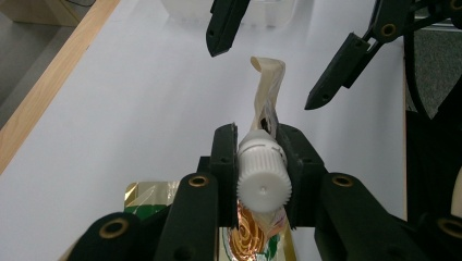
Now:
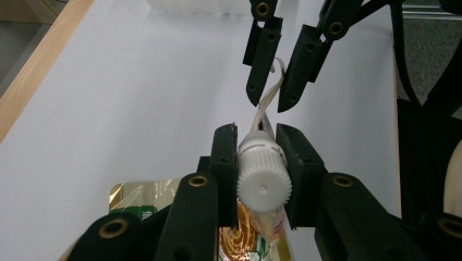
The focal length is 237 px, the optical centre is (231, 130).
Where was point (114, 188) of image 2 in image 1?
[130, 187]
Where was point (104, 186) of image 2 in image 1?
[118, 185]
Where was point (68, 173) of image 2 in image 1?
[86, 170]
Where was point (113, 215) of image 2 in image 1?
on the gripper
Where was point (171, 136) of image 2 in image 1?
[185, 139]
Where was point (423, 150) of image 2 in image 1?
[431, 163]
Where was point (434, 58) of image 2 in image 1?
[446, 70]
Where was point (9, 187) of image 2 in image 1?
[31, 181]
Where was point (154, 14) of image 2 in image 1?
[171, 22]
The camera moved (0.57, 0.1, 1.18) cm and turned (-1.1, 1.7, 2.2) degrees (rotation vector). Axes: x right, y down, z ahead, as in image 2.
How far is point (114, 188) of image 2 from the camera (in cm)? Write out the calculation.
Same point in image 1: (130, 187)
Lens distortion: small
Corrected for the turn = (130, 187) rotated by (1.1, -1.7, -2.2) degrees = (124, 187)
Parallax in x = 124 − 114 = 10 px
Pixels from centre = 124 − 231 = -107 px
Depth = (focal length × move right − pixels from centre × move ahead) ÷ parallax = (237 × 0.57 − (-107) × 1.18) ÷ 10 = (135.09 − (-126.26)) ÷ 10 = 261.35 ÷ 10 = 26.1 cm
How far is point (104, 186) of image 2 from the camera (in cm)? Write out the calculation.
Same point in image 1: (118, 185)
Lens distortion: small
Corrected for the turn = (118, 185) rotated by (1.1, -1.7, -2.2) degrees = (112, 185)
Parallax in x = 112 − 104 = 8 px, too small to triangulate
Depth ≈ 27.9 cm
